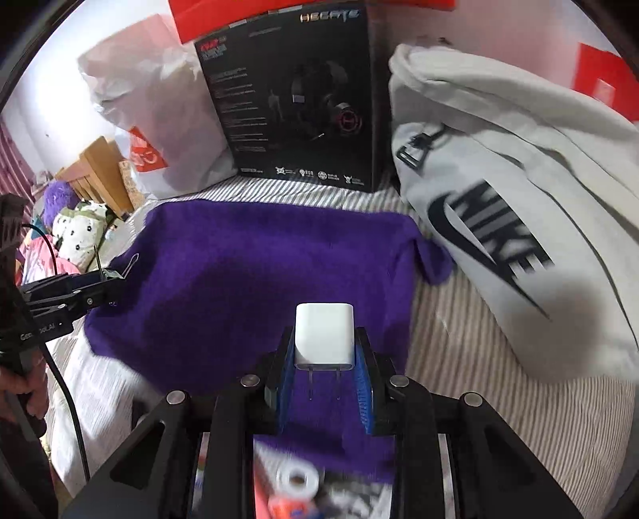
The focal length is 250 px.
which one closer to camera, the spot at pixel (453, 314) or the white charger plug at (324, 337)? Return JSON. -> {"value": "white charger plug at (324, 337)"}
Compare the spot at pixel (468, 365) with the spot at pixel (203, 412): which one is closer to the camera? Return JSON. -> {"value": "spot at pixel (203, 412)"}
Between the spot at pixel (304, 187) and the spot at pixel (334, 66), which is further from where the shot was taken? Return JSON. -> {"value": "spot at pixel (304, 187)"}
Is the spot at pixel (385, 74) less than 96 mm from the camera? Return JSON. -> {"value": false}
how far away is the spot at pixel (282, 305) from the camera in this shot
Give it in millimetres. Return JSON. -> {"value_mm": 217}
